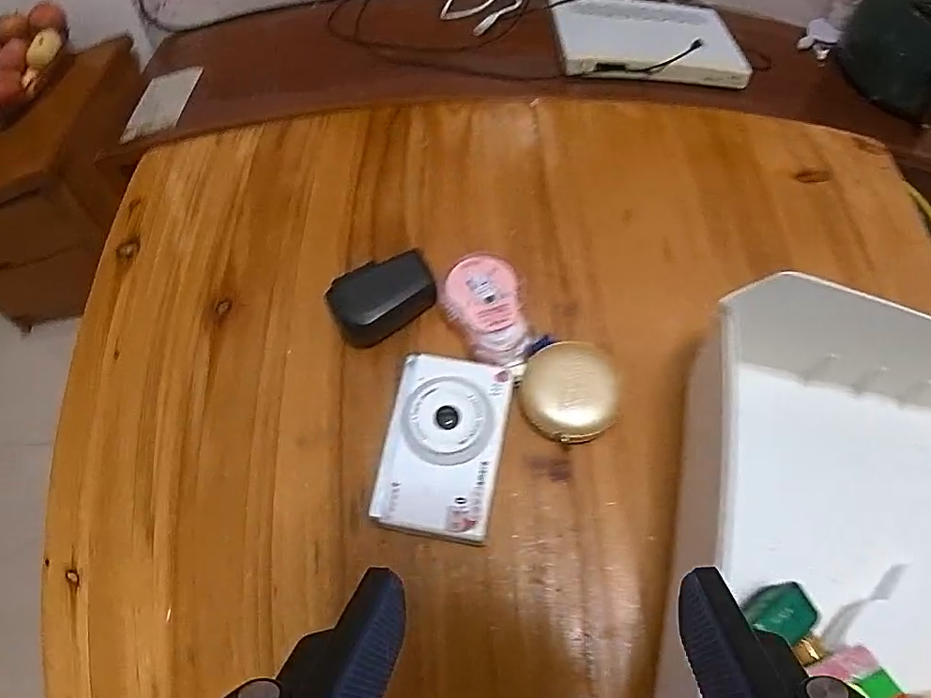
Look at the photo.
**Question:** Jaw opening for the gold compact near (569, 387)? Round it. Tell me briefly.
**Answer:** The breadth of the gold compact near (569, 387) is about 5cm.

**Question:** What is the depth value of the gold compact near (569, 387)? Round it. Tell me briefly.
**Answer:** In camera coordinates, the gold compact near (569, 387) has a depth of 29cm.

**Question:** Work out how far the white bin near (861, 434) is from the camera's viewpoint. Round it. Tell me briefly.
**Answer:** Relative to the camera, the white bin near (861, 434) sits at a depth of 31cm.

